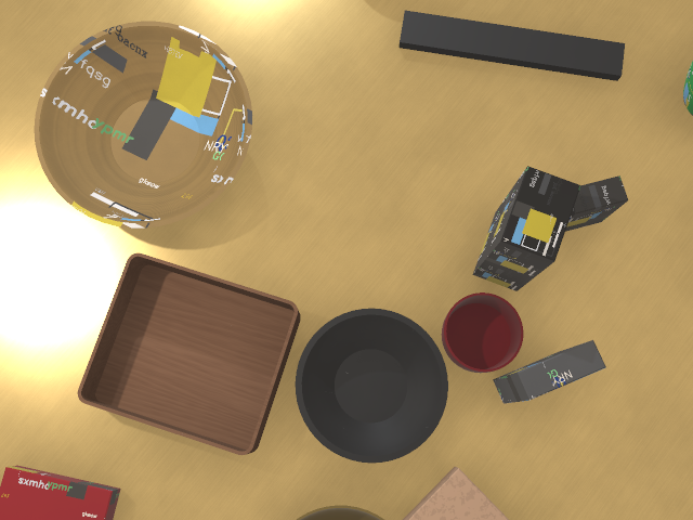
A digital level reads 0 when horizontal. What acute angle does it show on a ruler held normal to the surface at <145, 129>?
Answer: 90 degrees.
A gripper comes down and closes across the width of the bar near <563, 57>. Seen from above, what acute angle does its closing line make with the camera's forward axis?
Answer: 9 degrees.
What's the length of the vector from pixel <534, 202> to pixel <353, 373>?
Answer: 183 mm.
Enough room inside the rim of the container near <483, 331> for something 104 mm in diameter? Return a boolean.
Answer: False
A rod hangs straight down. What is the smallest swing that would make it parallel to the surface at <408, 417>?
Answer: 47 degrees.
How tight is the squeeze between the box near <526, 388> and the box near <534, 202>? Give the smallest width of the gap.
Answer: 52 mm.
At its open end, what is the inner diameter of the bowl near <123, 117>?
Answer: 149 mm.
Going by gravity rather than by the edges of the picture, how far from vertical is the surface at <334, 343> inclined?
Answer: 46 degrees.
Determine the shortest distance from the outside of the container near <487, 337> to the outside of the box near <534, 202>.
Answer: 14 mm.
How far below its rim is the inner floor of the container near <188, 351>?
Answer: 32 mm.
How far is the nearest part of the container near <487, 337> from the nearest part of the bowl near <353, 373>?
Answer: 5 mm.
